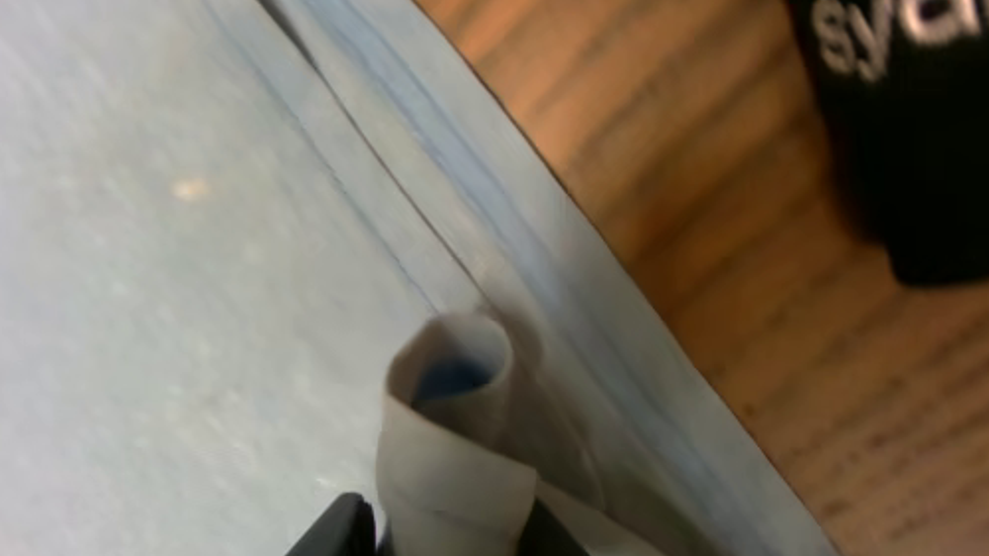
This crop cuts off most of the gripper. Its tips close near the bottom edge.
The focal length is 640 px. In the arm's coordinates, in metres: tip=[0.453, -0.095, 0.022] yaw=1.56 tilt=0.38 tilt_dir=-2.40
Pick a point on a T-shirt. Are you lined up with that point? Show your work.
T-shirt: at (930, 20)
Where the gripper would land: (475, 455)
Offset right in the picture: about 0.058 m
Offset up in the picture: about 0.070 m
Picture right, in the arm's axes = (cos(yaw), sin(yaw)) = (cos(1.56), sin(1.56)) = (0.011, 1.000)
Picture up, in the arm's axes = (-sin(yaw), cos(yaw)) = (-1.000, 0.011)
Move = offset right * picture right + offset up * picture up = 0.058 * (0.011, 1.000) + 0.070 * (-1.000, 0.011) = (-0.069, 0.059) m
New position = tip + move = (0.453, -0.095) + (-0.069, 0.059) = (0.384, -0.036) m
Distance to move = sqrt((-0.069)^2 + 0.059^2) = 0.091 m
Lined up (within 0.02 m)? 0.091 >= 0.02, so no
